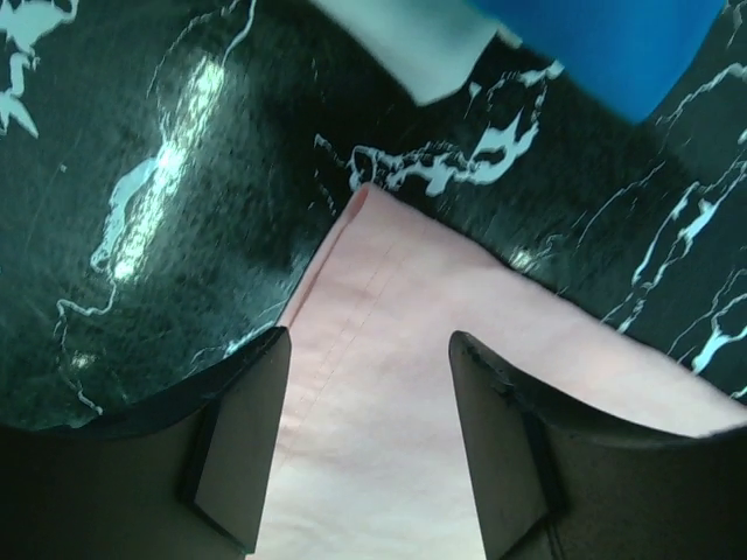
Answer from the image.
Operator: What is the fingertip distance to the pink cloth @ (369,478)? I need it in cm. Spell it out.
Robot: Eleven centimetres.
